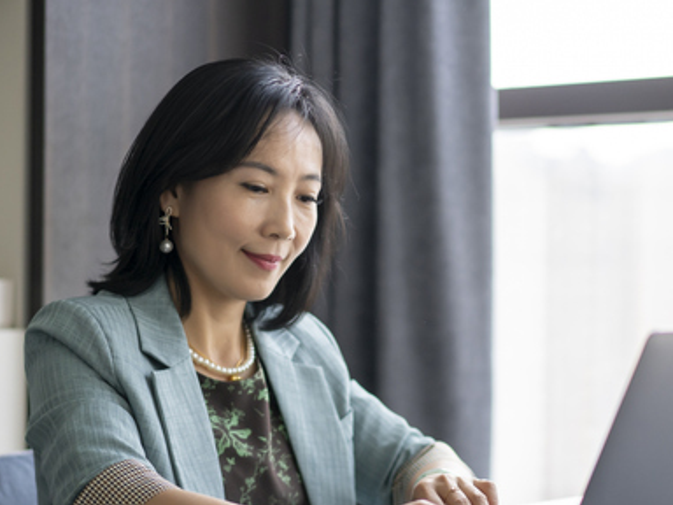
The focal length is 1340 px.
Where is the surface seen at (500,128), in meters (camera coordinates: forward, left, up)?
(2.92, -0.36, 0.27)

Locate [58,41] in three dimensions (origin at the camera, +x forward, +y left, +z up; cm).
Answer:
(249, 51, 38)

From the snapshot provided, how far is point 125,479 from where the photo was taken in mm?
1342

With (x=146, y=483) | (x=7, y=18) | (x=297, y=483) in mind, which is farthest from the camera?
(x=7, y=18)

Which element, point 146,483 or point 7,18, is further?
point 7,18

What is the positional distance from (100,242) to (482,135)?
0.78 meters

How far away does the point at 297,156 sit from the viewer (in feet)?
5.84

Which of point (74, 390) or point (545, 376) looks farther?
point (545, 376)

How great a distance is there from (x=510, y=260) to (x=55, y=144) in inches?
42.1

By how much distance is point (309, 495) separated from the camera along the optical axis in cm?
173

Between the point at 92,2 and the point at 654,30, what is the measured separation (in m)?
1.08

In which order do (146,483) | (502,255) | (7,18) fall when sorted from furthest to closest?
1. (502,255)
2. (7,18)
3. (146,483)

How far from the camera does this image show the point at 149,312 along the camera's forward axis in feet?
5.42

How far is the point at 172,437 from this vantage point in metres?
1.55

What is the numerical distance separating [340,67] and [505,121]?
37 cm

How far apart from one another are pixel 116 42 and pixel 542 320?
1086mm

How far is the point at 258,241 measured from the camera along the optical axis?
5.72ft

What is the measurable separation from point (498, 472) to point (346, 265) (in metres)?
0.61

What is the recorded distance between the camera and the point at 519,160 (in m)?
2.96

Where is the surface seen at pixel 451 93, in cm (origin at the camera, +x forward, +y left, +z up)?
(272, -23, 32)

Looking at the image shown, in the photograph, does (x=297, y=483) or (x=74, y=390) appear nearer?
(x=74, y=390)

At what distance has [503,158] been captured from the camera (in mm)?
3006

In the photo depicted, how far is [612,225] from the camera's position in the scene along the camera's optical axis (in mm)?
2797
